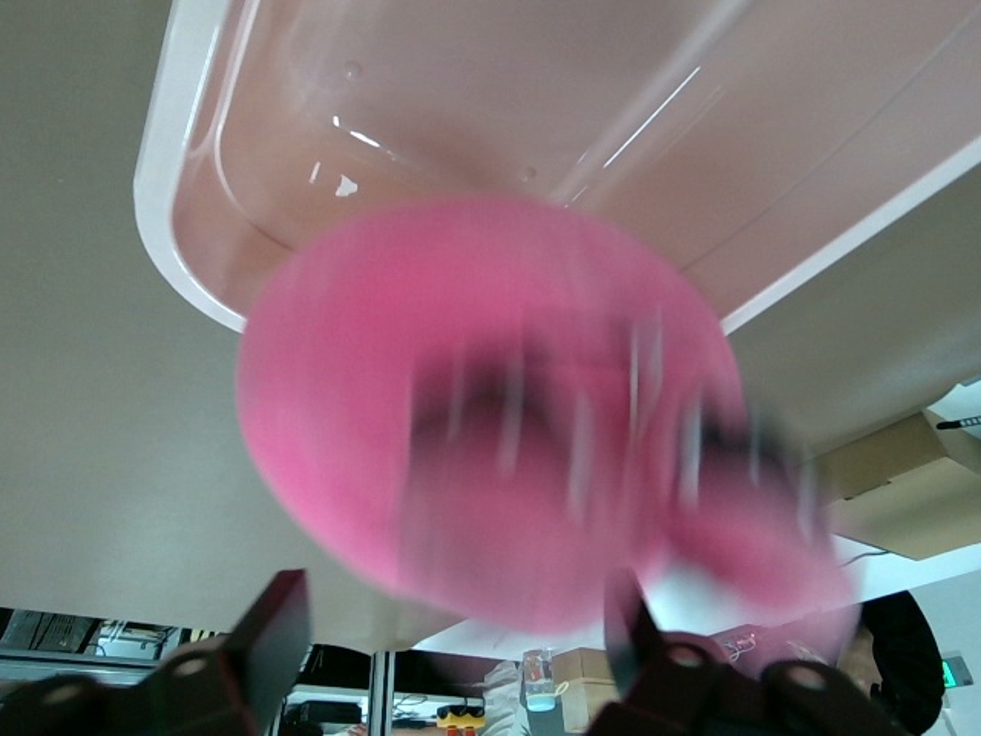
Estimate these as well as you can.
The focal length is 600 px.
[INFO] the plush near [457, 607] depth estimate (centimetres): 15.9
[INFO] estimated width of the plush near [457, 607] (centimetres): 15.5
